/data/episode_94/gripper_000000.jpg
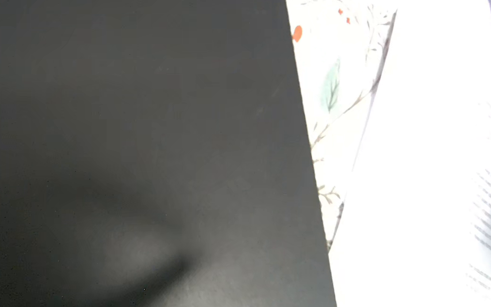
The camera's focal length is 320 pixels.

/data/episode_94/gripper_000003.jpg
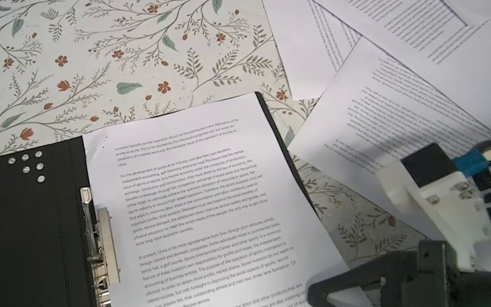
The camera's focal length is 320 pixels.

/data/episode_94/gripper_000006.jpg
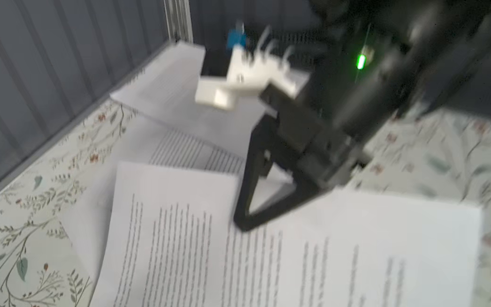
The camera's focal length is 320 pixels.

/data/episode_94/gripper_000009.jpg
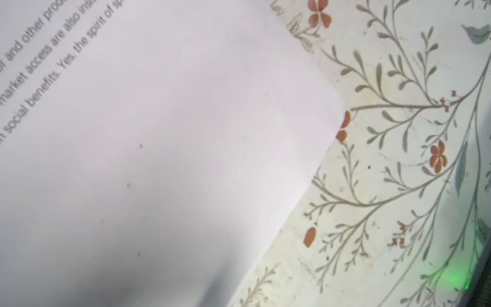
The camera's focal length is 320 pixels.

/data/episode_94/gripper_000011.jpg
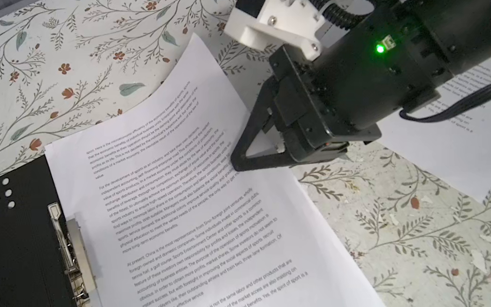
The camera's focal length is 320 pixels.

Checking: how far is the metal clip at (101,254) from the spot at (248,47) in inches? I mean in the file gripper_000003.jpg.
12.0

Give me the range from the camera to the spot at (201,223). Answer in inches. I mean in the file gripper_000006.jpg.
11.4

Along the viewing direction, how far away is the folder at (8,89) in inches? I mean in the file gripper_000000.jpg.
3.2

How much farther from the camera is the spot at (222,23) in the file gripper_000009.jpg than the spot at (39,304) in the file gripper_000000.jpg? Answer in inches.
1.8

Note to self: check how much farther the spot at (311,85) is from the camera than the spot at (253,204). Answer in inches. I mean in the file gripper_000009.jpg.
0.8

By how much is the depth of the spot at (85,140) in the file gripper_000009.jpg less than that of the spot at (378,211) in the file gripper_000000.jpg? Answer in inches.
4.0

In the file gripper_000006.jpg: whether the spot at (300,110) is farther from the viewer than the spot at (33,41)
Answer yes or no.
no

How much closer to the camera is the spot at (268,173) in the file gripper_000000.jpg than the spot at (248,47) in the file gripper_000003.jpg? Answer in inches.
11.4

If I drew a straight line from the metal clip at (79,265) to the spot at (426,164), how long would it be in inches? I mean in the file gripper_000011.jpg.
13.7

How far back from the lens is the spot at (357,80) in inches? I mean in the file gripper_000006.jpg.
8.7

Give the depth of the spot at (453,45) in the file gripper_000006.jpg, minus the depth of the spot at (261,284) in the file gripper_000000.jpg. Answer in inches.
3.1

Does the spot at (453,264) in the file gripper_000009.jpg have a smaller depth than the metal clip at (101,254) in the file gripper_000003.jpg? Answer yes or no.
yes

